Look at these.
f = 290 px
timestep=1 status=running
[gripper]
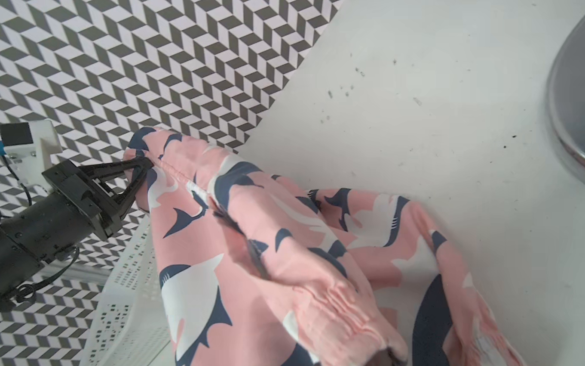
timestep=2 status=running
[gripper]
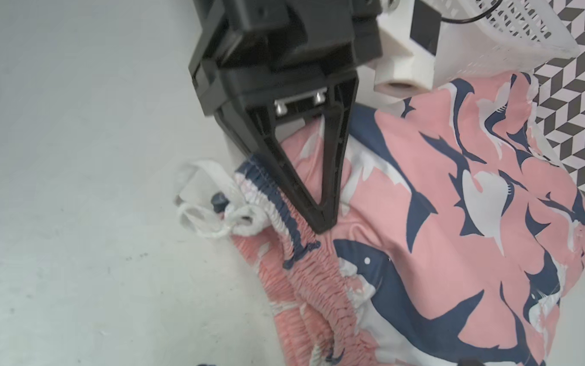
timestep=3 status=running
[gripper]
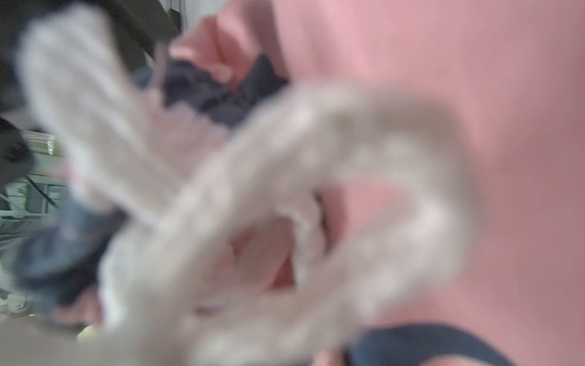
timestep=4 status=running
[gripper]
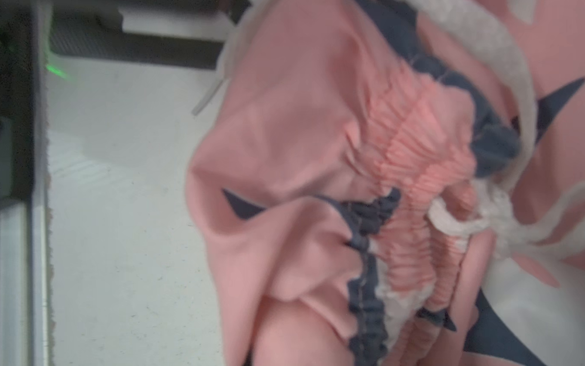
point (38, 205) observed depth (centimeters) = 20.3
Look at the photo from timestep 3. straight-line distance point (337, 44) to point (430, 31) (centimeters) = 1.6
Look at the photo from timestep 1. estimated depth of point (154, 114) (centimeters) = 60.4
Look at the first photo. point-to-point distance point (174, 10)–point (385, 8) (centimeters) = 34.0
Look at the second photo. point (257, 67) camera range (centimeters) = 13.0
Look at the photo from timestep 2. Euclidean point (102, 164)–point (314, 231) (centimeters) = 13.8
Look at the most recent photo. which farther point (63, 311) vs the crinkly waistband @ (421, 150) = point (63, 311)
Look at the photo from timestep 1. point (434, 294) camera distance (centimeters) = 18.9
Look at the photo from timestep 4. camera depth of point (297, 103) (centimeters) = 6.8
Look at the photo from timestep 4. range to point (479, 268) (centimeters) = 9.0
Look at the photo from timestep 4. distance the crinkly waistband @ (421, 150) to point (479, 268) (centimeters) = 4.6
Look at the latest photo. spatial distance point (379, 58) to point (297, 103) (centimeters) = 2.2
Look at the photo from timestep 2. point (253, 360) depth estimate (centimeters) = 16.8
